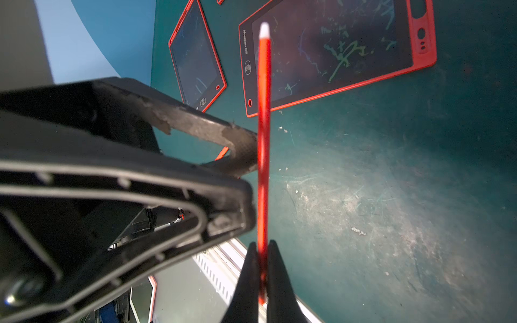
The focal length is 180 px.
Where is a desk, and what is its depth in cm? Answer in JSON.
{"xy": [391, 196], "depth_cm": 17.6}
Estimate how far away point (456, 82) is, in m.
0.147
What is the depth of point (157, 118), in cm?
8.8
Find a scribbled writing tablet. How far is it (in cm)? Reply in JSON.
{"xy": [364, 41], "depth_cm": 18.6}
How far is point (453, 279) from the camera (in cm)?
15.2
